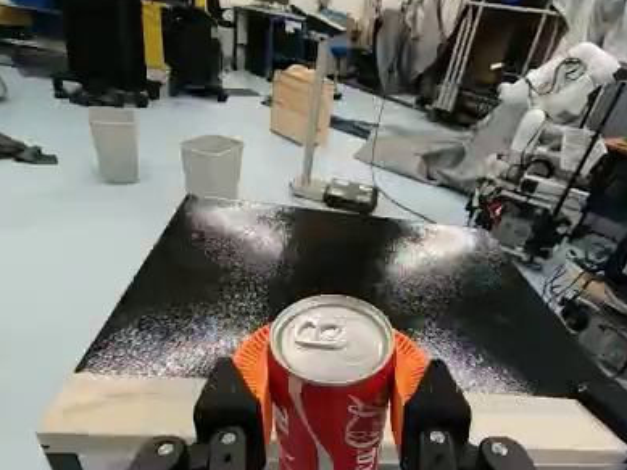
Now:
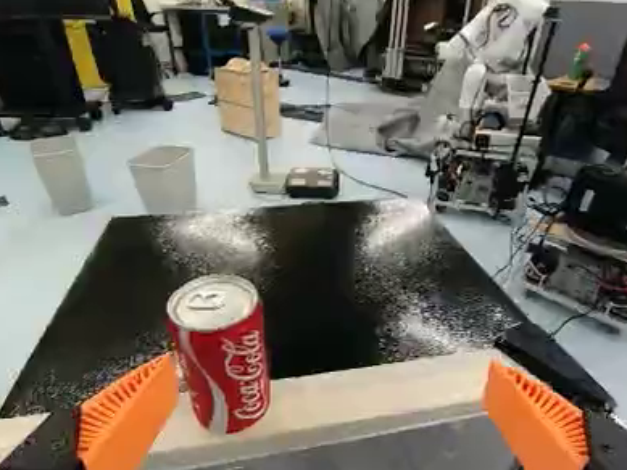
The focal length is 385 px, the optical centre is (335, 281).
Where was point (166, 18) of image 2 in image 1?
[236, 16]
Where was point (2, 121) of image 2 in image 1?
[65, 84]
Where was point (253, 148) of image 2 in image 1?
[299, 153]
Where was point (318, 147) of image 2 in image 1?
[361, 162]
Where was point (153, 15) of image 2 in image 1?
[225, 10]
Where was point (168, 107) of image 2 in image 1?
[222, 98]
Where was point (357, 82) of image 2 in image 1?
[407, 108]
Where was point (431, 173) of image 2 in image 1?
[471, 207]
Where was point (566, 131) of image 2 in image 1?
[613, 191]
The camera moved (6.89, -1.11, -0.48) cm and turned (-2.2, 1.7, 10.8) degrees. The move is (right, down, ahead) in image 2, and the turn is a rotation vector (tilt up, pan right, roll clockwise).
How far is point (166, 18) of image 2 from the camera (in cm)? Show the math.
Match in image 1: (236, 16)
Lens distortion: small
Corrected for the turn = (236, 16) rotated by (2.2, -1.7, -10.8) degrees = (170, 16)
Disparity in x = 170 − 166 = 4 px, too small to triangulate
Depth ≈ 642.5 cm
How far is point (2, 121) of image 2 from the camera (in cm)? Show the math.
Match in image 1: (65, 84)
Lens distortion: too large to triangulate
Depth ≈ 391.4 cm
